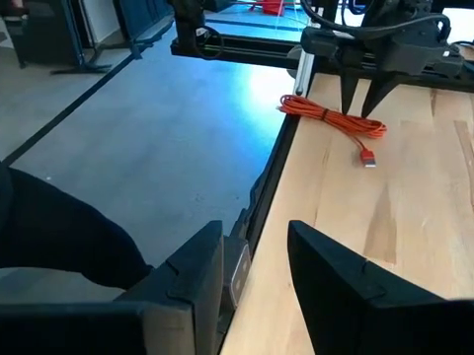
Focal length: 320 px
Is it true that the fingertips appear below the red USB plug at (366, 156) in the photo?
Yes

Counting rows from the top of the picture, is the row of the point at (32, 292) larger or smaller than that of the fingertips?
Larger

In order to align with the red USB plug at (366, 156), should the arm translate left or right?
Right

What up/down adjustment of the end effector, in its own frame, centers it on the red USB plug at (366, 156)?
Down 6.0 cm

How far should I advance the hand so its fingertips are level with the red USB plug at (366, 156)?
Approx. 29.2 cm

